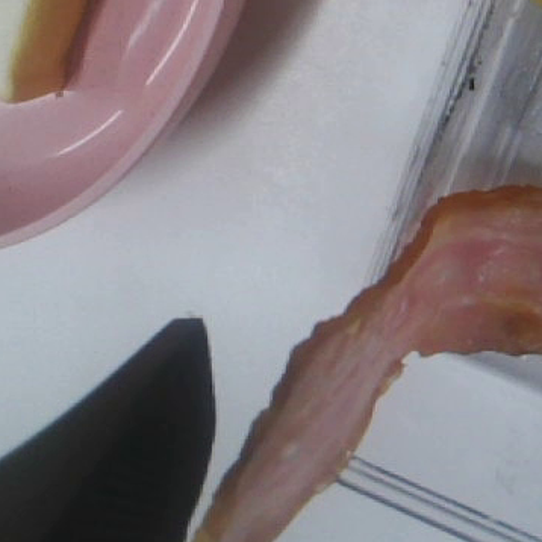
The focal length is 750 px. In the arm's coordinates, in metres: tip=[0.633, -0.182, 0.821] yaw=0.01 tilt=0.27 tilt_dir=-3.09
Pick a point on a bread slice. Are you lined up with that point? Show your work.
Bread slice: at (9, 20)
Going straight down, the gripper lands at: (432, 249)
Offset right in the image ~ -0.102 m
Offset up in the image ~ 0.039 m
Image right, in the arm's axes = (cos(yaw), sin(yaw)) = (cos(0.01), sin(0.01)) = (1.000, 0.010)
Image up, in the arm's axes = (-sin(yaw), cos(yaw)) = (-0.010, 1.000)
Move = offset right * image right + offset up * image up = -0.102 * (1.000, 0.010) + 0.039 * (-0.010, 1.000) = (-0.102, 0.038) m
Goal = tip + move = (0.633, -0.182) + (-0.102, 0.038) = (0.531, -0.144) m
Length of the move = sqrt((-0.102)**2 + 0.038**2) = 0.109 m
Lined up (within 0.02 m)? 0.109 >= 0.02, so no
